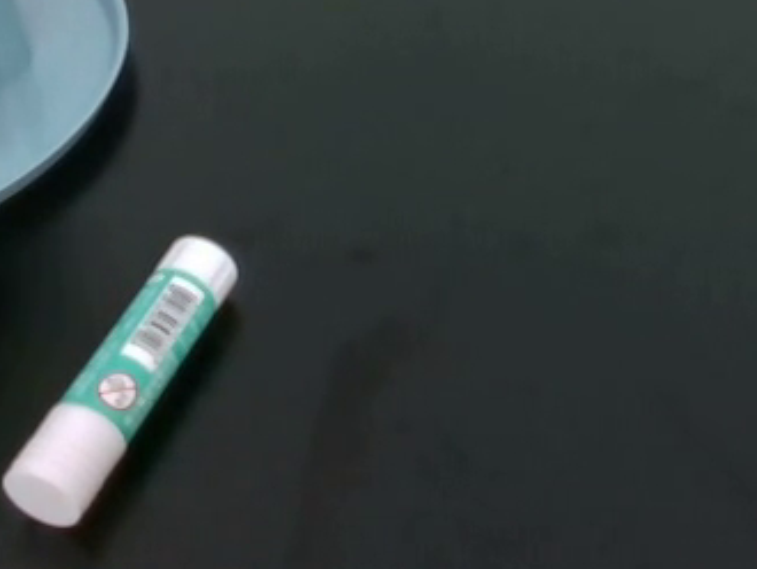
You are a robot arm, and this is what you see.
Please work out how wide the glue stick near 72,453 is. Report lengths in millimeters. 16 millimeters
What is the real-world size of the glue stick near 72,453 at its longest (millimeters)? 74 millimeters
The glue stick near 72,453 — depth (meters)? 0.281 meters
